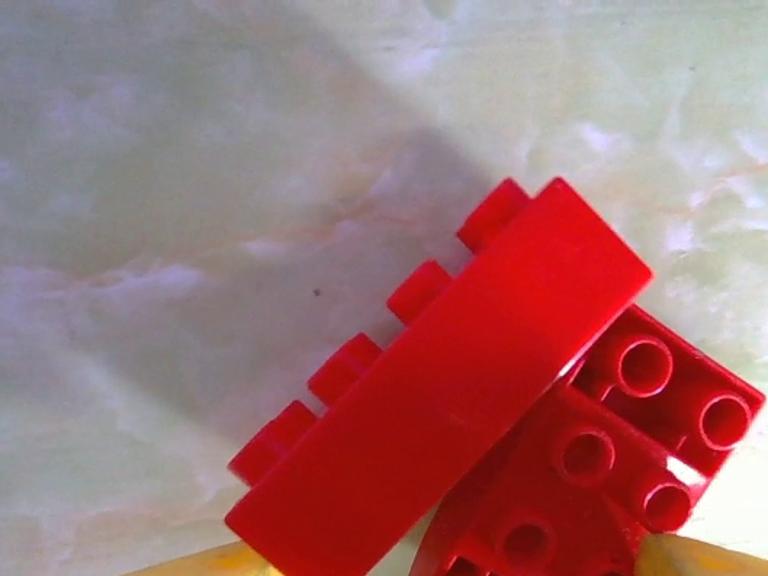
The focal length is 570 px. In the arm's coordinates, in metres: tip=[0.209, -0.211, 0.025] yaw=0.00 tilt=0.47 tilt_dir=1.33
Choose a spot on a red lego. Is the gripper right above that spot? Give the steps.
Red lego: pixel (421, 406)
Going straight down, the gripper lands at: (471, 525)
Error right in the picture ~ -0.009 m
Error up in the picture ~ 0.023 m
Picture right, in the arm's axes = (cos(yaw), sin(yaw)) = (cos(0.00), sin(0.00)) = (1.000, 0.000)
Picture up, in the arm's axes = (-sin(yaw), cos(yaw)) = (0.000, 1.000)
Move = error right * picture right + error up * picture up = -0.009 * (1.000, 0.000) + 0.023 * (0.000, 1.000) = (-0.009, 0.023) m
New position = tip + move = (0.209, -0.211) + (-0.009, 0.023) = (0.200, -0.188) m
Distance to move = sqrt((-0.009)**2 + 0.023**2) = 0.025 m
Lined up (within 0.02 m)? 0.025 >= 0.02, so no
